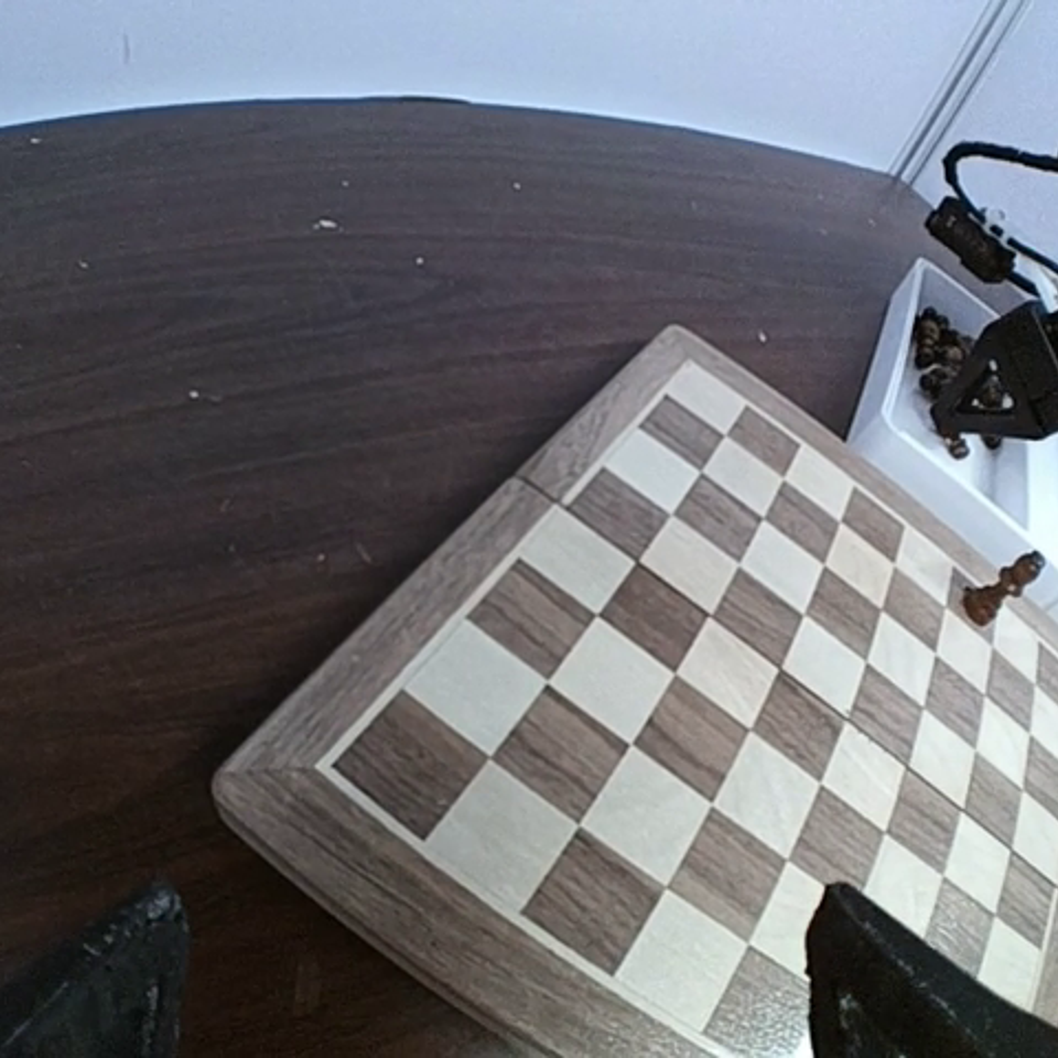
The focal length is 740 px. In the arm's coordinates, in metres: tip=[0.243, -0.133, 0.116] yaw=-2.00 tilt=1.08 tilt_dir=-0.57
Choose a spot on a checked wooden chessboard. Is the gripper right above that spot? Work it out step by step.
Checked wooden chessboard: at (688, 688)
Where the gripper would land: (411, 974)
Offset right in the image ≈ 0.081 m
Offset up in the image ≈ 0.085 m
Image right, in the arm's axes = (cos(yaw), sin(yaw)) = (cos(-2.00), sin(-2.00)) = (-0.416, -0.909)
Image up, in the arm's axes = (-sin(yaw), cos(yaw)) = (0.909, -0.416)
Move = offset right × image right + offset up × image up = 0.081 × (-0.416, -0.909) + 0.085 × (0.909, -0.416) = (0.044, -0.109) m
New position = tip + move = (0.243, -0.133) + (0.044, -0.109) = (0.287, -0.242) m
Length of the move = √(0.044² + (-0.109)²) = 0.118 m
Lined up (within 0.02 m)? 0.118 ≥ 0.02, so no
